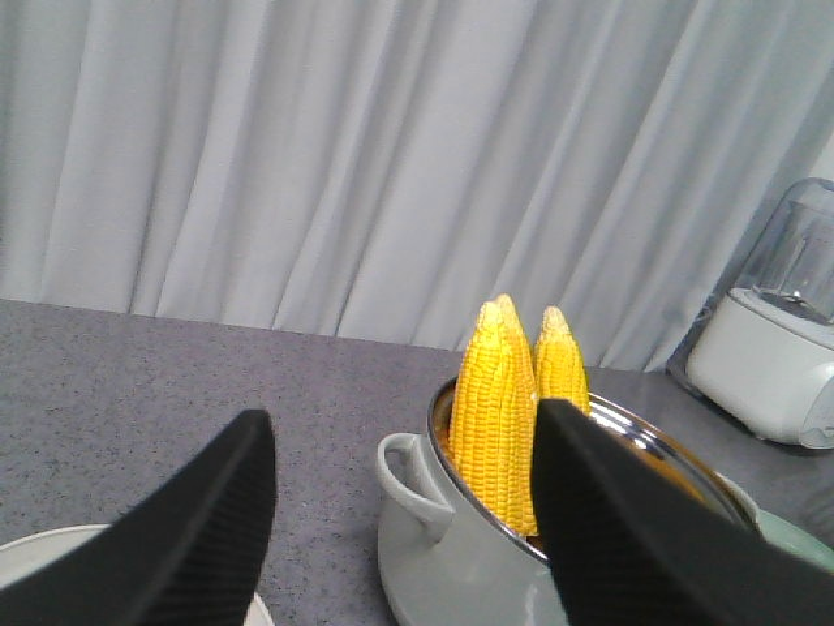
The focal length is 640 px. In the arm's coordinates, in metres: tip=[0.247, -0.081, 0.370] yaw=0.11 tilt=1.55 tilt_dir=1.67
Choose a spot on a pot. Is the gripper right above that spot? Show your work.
Pot: at (452, 566)
Going straight down, the gripper lands: below the image
Offset right in the image ≈ 0.101 m
Offset up in the image ≈ 0.188 m
Image right, in the arm's axes = (cos(yaw), sin(yaw)) = (cos(0.11), sin(0.11)) = (0.994, 0.110)
Image up, in the arm's axes = (-sin(yaw), cos(yaw)) = (-0.110, 0.994)
Move = offset right × image right + offset up × image up = 0.101 × (0.994, 0.110) + 0.188 × (-0.110, 0.994) = (0.080, 0.198) m
Target = tip + move = (0.247, -0.081) + (0.080, 0.198) = (0.327, 0.117) m
Distance to move = √(0.080² + 0.198²) = 0.214 m
Lined up (within 0.02 m)? 0.214 ≥ 0.02, so no
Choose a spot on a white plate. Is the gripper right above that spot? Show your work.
White plate: at (30, 553)
Going straight down, the gripper lands: below the image
Offset right in the image ≈ -0.137 m
Offset up in the image ≈ 0.197 m
Image right, in the arm's axes = (cos(yaw), sin(yaw)) = (cos(0.11), sin(0.11)) = (0.994, 0.110)
Image up, in the arm's axes = (-sin(yaw), cos(yaw)) = (-0.110, 0.994)
Move = offset right × image right + offset up × image up = -0.137 × (0.994, 0.110) + 0.197 × (-0.110, 0.994) = (-0.158, 0.181) m
Target = tip + move = (0.247, -0.081) + (-0.158, 0.181) = (0.089, 0.100) m
Distance to move = √((-0.158)² + 0.181²) = 0.240 m
Lined up (within 0.02 m)? 0.240 ≥ 0.02, so no
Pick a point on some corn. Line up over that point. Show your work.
Corn: at (560, 368)
Going straight down, the gripper lands: below the image
Offset right in the image ≈ 0.186 m
Offset up in the image ≈ 0.350 m
Image right, in the arm's axes = (cos(yaw), sin(yaw)) = (cos(0.11), sin(0.11)) = (0.994, 0.110)
Image up, in the arm's axes = (-sin(yaw), cos(yaw)) = (-0.110, 0.994)
Move = offset right × image right + offset up × image up = 0.186 × (0.994, 0.110) + 0.350 × (-0.110, 0.994) = (0.146, 0.368) m
Target = tip + move = (0.247, -0.081) + (0.146, 0.368) = (0.393, 0.287) m
Distance to move = √(0.146² + 0.368²) = 0.396 m
Lined up already (within 0.02 m)? 0.396 ≥ 0.02, so no
